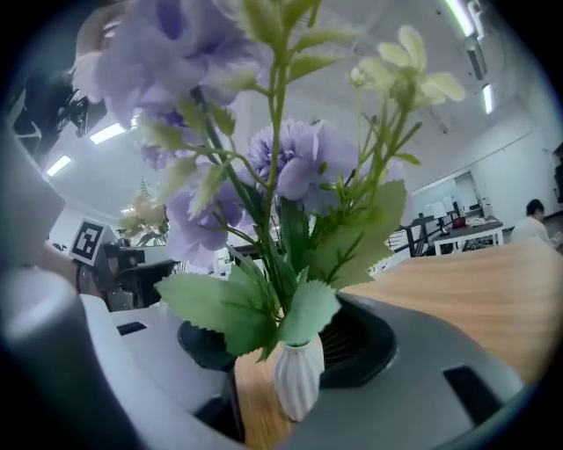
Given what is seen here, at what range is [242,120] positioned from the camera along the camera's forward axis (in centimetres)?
104.6

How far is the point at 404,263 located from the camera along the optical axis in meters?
0.637

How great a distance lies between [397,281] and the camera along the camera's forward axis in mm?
430

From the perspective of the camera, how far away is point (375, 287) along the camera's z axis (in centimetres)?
44.8

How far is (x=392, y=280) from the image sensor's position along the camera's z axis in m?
0.456

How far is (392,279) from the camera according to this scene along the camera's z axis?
0.464 metres

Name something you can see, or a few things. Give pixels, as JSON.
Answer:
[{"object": "white vase", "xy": [297, 383]}]

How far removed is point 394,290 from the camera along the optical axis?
0.368 m

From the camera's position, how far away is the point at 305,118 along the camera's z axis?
7.132ft
